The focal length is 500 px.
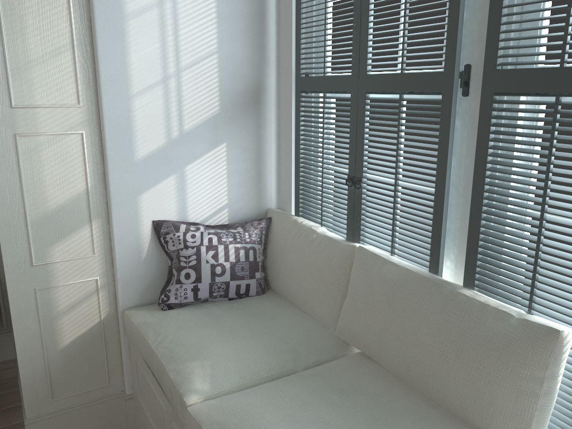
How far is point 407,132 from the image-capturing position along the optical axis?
160 centimetres

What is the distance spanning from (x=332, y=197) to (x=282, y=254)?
348mm

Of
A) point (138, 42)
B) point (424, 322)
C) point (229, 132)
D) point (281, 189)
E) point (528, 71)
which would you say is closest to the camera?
point (528, 71)

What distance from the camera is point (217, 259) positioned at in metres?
2.09

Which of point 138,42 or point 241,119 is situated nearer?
point 138,42

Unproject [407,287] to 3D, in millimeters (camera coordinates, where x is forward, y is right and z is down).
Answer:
(1560, 383, 231)

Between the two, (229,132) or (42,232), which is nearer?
(42,232)

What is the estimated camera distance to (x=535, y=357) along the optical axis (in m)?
1.20

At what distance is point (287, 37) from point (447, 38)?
932 millimetres

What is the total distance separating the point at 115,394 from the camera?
223 centimetres

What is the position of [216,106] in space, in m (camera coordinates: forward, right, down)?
(2.16, -0.30, -0.47)

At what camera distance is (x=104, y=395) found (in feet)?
7.25

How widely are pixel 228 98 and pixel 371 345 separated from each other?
1.21m

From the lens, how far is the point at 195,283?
6.76ft

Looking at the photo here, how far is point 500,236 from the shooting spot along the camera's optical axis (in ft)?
4.45

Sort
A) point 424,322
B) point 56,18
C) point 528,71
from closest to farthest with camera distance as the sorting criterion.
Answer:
point 528,71
point 424,322
point 56,18

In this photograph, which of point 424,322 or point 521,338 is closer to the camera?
point 521,338

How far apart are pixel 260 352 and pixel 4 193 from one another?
1.11m

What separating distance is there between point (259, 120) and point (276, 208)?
1.43 feet

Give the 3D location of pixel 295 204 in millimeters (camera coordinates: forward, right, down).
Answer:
(2255, 45, -47)

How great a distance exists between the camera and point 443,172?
149 centimetres

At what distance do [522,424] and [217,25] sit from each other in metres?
1.80

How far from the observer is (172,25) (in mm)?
1991
